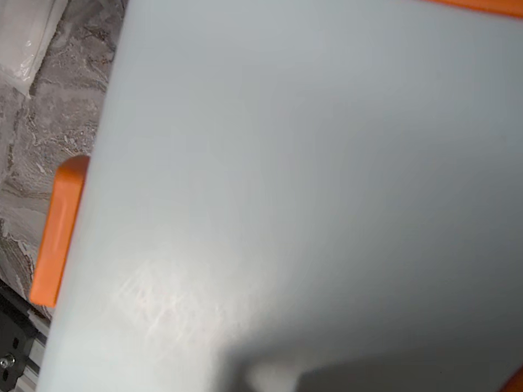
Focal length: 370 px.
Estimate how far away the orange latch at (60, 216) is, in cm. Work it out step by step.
Physical span ≈ 5.3 cm
Edges: (40, 304), (74, 156)
Apparent span = sqrt((74 - 40)^2 + (304 - 156)^2) = 152 px
Distance = focal length * physical span / apparent span = 370 * 5.3 / 152 = 12.9 cm
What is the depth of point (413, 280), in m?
0.080
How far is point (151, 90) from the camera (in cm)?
10.4
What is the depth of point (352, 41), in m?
0.083
